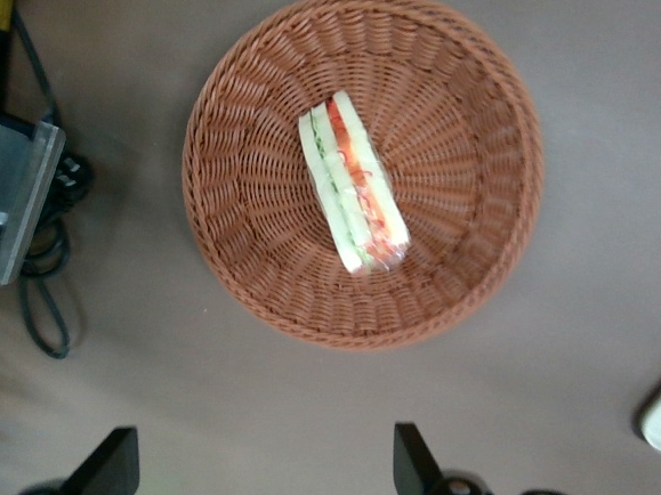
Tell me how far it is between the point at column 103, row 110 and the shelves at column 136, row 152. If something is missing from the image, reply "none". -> none
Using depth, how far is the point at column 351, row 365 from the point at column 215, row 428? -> Approximately 179 millimetres.
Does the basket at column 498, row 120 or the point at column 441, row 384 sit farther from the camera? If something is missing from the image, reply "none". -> The point at column 441, row 384.
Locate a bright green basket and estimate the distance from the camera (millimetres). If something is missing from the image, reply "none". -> none
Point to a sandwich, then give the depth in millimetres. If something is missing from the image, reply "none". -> column 352, row 183, 320 millimetres
